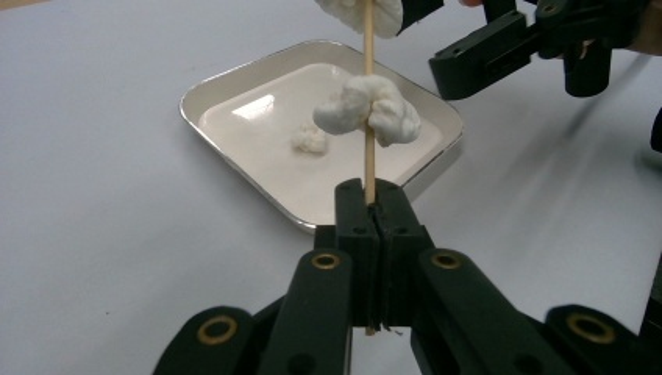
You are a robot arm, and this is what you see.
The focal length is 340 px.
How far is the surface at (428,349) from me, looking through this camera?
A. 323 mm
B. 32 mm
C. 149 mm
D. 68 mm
D.
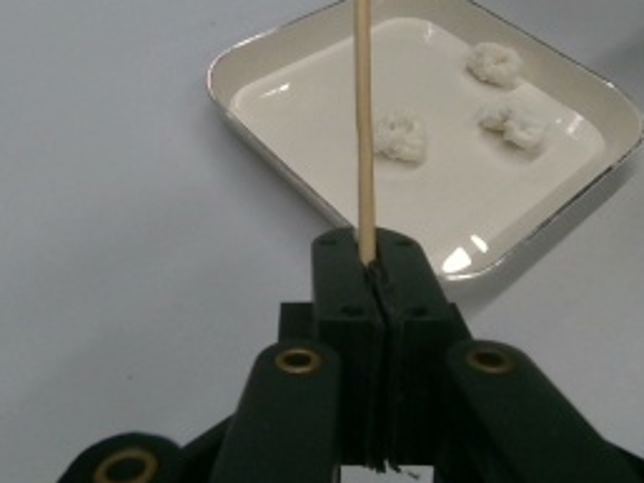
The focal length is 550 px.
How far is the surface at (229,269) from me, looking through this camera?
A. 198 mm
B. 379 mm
A.
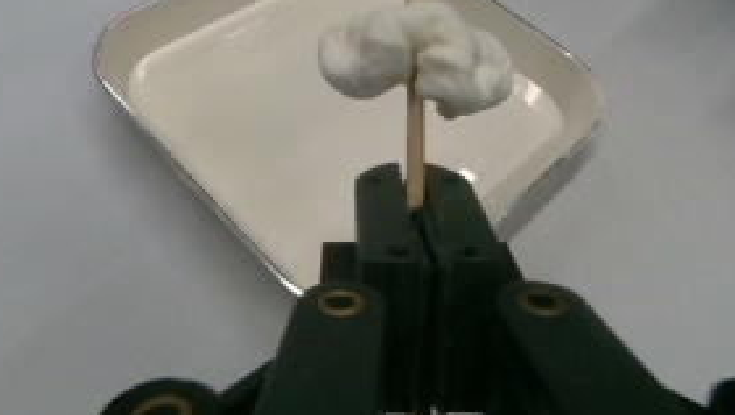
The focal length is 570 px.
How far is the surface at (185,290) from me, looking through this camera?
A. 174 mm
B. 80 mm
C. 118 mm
A.
